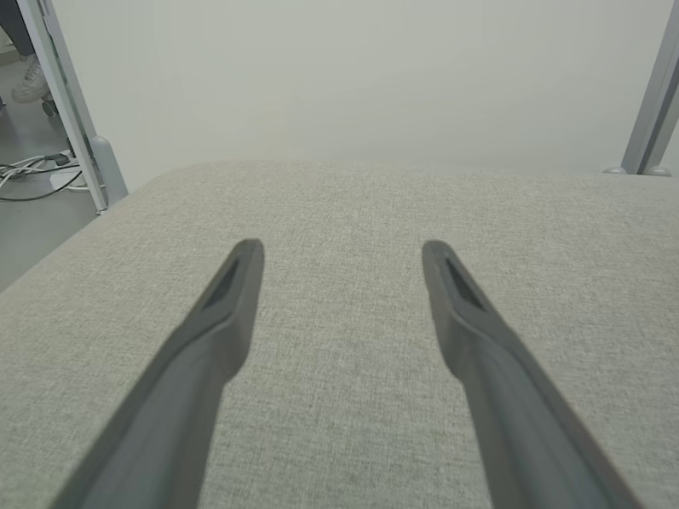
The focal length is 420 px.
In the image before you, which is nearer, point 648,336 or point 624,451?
point 624,451

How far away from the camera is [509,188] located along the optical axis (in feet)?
1.152

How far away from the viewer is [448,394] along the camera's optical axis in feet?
0.637

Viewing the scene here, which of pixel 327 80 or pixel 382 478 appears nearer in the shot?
pixel 382 478

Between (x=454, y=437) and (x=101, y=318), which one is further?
(x=101, y=318)

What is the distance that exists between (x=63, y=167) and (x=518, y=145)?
1319 mm

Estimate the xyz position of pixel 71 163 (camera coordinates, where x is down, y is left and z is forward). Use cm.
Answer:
(-28.4, 84.0, 130.0)

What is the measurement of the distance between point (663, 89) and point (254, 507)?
713 mm

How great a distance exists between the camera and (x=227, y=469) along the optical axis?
0.588 ft

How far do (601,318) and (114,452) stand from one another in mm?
233

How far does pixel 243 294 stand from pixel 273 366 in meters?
0.135

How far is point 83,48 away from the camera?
0.724 m

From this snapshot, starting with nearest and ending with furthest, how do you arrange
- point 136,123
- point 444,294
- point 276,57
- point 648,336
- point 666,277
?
1. point 444,294
2. point 648,336
3. point 666,277
4. point 276,57
5. point 136,123

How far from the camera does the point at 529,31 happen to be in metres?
0.547

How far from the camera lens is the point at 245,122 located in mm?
742

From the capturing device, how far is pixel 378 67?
24.68 inches

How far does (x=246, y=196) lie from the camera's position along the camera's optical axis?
1.213ft

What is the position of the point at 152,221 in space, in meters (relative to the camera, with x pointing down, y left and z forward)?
(-0.027, 0.156, 0.352)

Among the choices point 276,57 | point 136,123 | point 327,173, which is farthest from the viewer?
point 136,123

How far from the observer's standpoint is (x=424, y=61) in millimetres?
604

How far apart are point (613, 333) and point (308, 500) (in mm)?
169

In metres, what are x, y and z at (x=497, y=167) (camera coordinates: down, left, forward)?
(-0.144, -0.261, 0.674)
